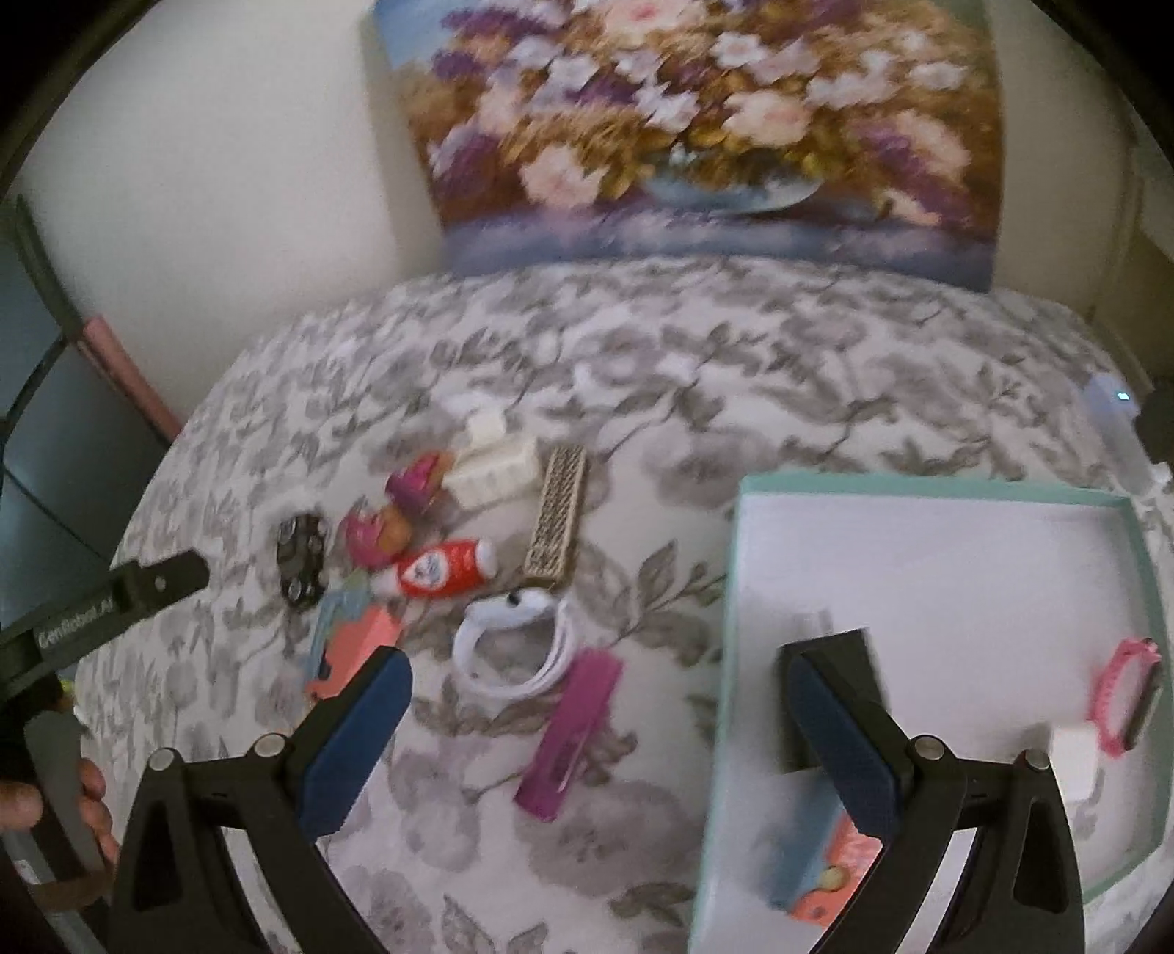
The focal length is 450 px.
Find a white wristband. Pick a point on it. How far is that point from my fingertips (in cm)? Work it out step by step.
Where the fingertips would meet: at (598, 642), depth ~ 12.9 cm
White wristband: at (495, 614), depth ~ 19.2 cm
Forward = object depth - fingertip depth = 19.2 - 12.9 = 6.3 cm
Right of the fingertips ~ -4.5 cm
Down from the fingertips ~ 0.6 cm
Straight-line distance = sqrt(forward**2 + right**2 + down**2) = sqrt(6.3**2 + (-4.5)**2 + 0.6**2) = 7.8 cm
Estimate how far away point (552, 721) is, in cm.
18.2
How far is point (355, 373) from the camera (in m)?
0.396
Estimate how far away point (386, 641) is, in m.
0.213
